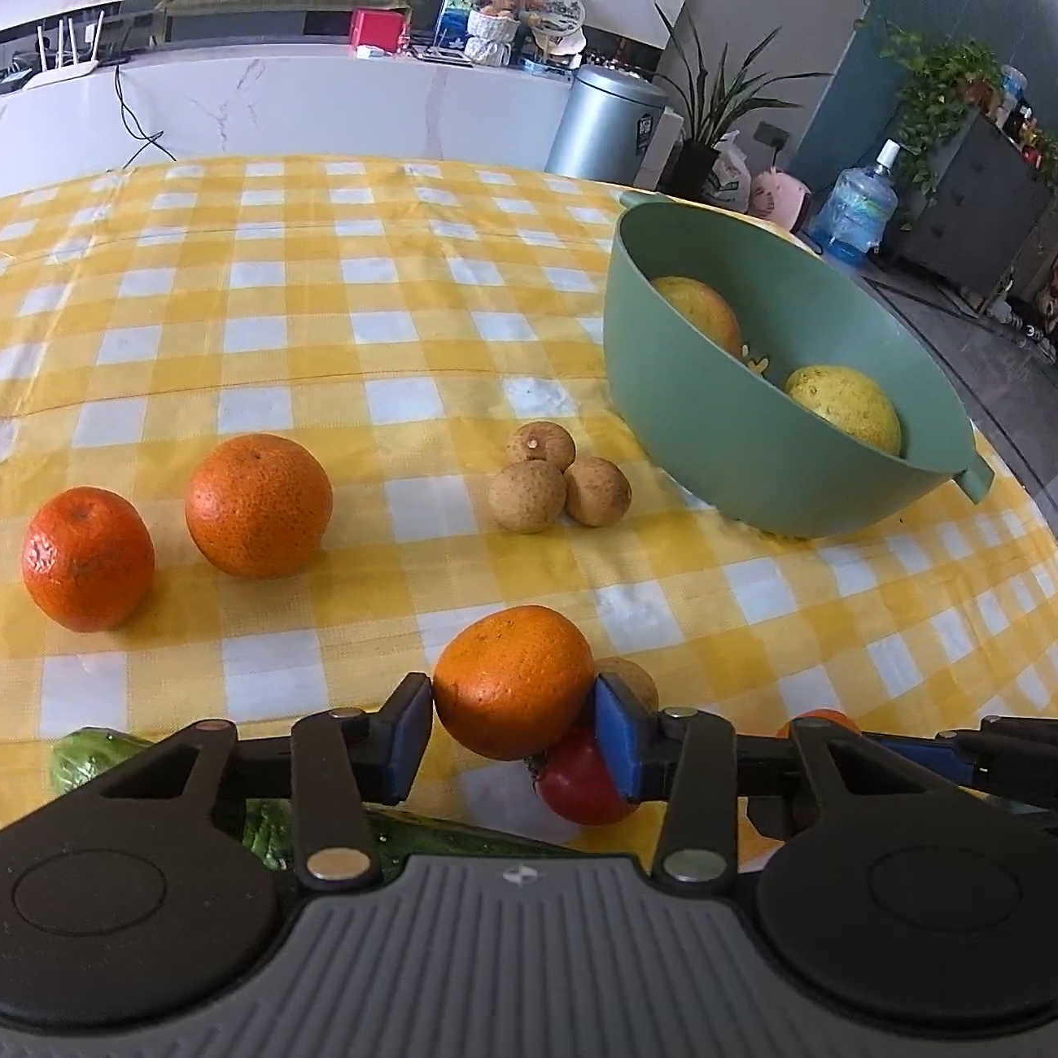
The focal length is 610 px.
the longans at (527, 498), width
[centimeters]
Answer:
2.8 cm
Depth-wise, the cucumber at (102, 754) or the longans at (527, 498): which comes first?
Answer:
the cucumber
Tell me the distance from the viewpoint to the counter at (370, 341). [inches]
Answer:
10.6 in
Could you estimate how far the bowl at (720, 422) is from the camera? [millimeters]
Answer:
206 mm
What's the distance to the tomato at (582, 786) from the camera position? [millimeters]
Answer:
145 mm
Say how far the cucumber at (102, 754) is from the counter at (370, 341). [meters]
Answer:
0.215 m
